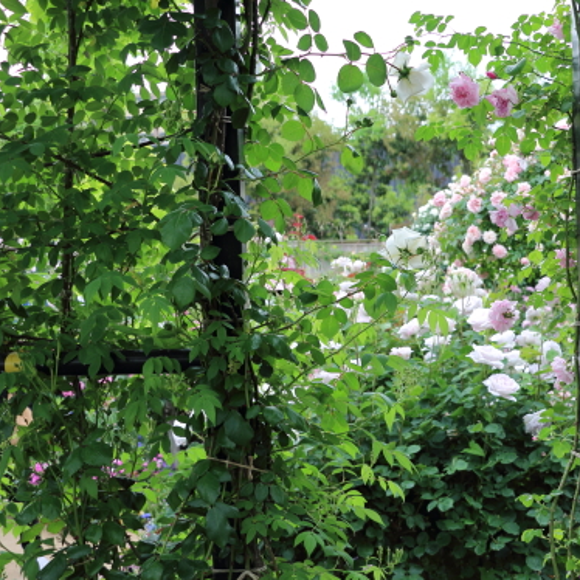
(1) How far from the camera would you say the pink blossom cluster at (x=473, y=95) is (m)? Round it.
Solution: Roughly 2.37 meters.
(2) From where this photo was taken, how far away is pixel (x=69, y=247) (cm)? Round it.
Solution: Roughly 206 centimeters.
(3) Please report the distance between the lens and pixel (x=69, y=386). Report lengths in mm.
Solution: Roughly 2087 millimeters.
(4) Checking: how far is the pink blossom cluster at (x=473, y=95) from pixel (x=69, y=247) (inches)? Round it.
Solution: Roughly 35 inches.
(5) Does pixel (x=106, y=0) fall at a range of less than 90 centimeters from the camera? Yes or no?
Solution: No.
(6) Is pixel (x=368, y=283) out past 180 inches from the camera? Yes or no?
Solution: No.
